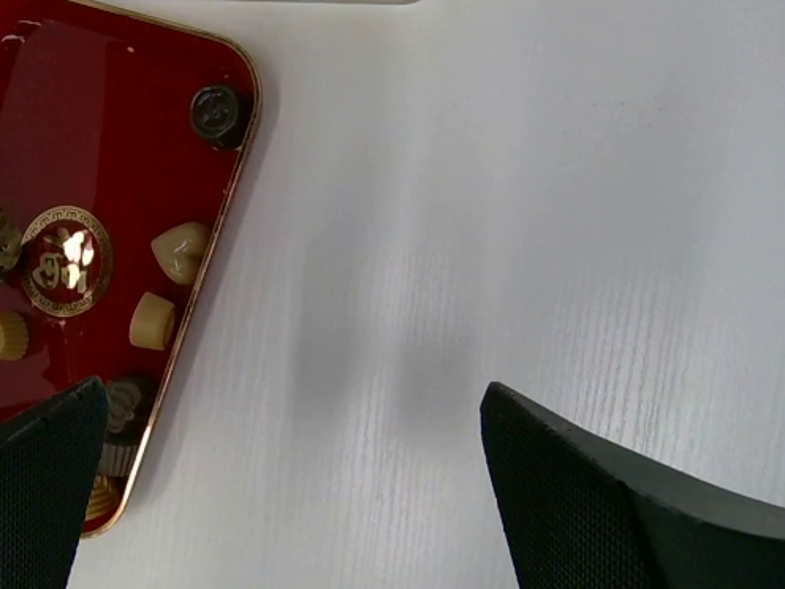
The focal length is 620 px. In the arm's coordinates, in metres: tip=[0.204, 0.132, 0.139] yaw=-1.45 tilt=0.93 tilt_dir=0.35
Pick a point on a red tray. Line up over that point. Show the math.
Red tray: at (67, 102)
Going straight down, the gripper lands at: (380, 371)
Offset right in the image ~ -0.156 m
Offset up in the image ~ 0.131 m
Image right, in the arm's axes = (cos(yaw), sin(yaw)) = (cos(-1.45), sin(-1.45)) = (0.121, -0.993)
Image up, in the arm's axes = (-sin(yaw), cos(yaw)) = (0.993, 0.121)
Move = offset right * image right + offset up * image up = -0.156 * (0.121, -0.993) + 0.131 * (0.993, 0.121) = (0.111, 0.171) m
Goal = tip + move = (0.204, 0.132) + (0.111, 0.171) = (0.315, 0.303) m
Length of the move = sqrt(0.111**2 + 0.171**2) = 0.204 m
Already lined up (within 0.02 m)? 0.204 >= 0.02, so no
